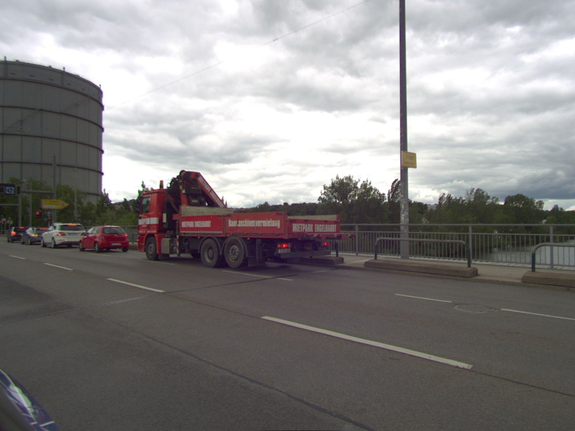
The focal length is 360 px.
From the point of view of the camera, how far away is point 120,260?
14.8m

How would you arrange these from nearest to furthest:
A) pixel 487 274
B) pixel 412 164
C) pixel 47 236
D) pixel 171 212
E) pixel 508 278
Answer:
1. pixel 508 278
2. pixel 487 274
3. pixel 412 164
4. pixel 171 212
5. pixel 47 236

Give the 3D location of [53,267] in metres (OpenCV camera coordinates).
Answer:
(-7.50, 1.63, 11.81)

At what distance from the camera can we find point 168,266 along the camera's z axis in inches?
489

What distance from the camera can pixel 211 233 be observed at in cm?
1223

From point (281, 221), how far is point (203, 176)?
618cm

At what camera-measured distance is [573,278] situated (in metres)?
7.68

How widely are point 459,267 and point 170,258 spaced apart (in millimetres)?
11340

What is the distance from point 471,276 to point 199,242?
8.92 meters

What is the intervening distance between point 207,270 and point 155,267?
2488 millimetres

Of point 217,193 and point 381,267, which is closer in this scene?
point 381,267

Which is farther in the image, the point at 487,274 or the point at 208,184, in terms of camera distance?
the point at 208,184

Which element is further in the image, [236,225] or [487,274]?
[236,225]

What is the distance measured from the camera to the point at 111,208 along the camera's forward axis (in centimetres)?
5591

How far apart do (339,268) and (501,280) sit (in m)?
4.83

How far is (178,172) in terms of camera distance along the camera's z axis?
46.7 ft

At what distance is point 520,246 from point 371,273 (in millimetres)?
4770

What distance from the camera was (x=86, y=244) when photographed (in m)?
21.3

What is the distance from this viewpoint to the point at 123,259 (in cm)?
1512

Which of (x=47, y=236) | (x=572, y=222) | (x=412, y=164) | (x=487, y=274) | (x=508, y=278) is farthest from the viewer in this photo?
(x=47, y=236)

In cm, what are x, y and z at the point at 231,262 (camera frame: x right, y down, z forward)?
(-178, 144, 1149)

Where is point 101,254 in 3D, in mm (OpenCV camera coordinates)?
(-9348, 1887, 18400)

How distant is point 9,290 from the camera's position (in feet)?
26.4
